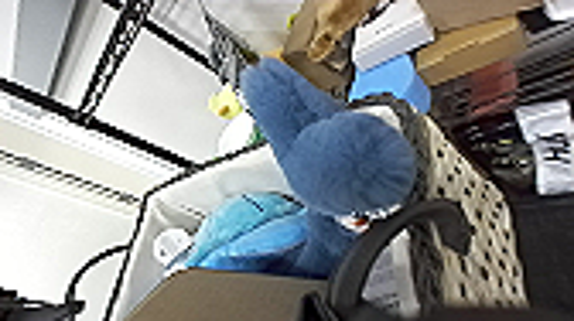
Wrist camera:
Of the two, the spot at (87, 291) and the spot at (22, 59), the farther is the spot at (87, 291).
